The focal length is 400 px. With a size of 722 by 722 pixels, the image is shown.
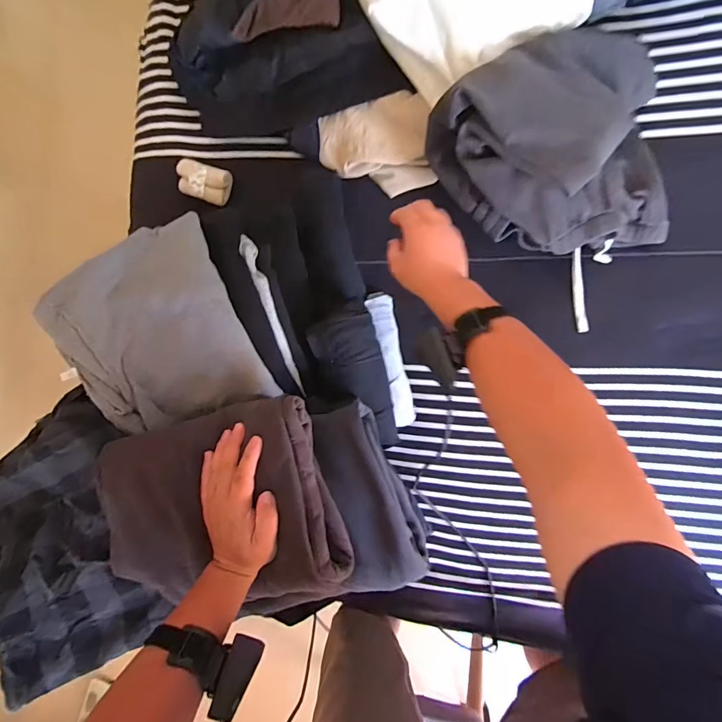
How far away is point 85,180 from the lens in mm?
1450

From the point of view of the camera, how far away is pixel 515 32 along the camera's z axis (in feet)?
1.829

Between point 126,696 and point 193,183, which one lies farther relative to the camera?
point 193,183

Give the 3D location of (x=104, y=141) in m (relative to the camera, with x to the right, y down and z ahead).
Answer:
(-0.944, -0.810, 1.473)

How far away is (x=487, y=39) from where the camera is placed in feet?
1.821

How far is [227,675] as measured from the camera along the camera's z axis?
39.9 cm

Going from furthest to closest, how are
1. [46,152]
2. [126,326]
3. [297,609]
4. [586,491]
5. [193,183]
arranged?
[46,152] → [193,183] → [297,609] → [126,326] → [586,491]

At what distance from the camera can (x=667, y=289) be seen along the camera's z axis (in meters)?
0.638

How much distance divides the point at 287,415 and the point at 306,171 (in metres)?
0.445

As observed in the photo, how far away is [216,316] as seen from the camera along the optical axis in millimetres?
518

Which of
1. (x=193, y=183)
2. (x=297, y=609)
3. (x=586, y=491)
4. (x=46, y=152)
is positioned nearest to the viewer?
(x=586, y=491)

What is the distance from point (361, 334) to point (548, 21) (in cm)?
49.9

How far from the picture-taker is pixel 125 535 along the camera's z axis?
0.480 metres

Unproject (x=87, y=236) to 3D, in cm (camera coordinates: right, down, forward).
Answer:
(-102.1, -46.6, 149.4)

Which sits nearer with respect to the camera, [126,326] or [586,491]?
[586,491]

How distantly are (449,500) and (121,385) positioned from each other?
0.520 metres

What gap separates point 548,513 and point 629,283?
49.2 centimetres

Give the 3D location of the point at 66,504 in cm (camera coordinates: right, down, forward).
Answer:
(-36.4, 17.7, 49.4)

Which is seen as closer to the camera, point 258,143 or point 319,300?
point 319,300

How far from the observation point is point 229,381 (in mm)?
540

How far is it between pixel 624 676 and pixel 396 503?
0.303 metres

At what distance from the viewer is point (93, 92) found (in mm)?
1480

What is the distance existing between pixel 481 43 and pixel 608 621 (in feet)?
2.217
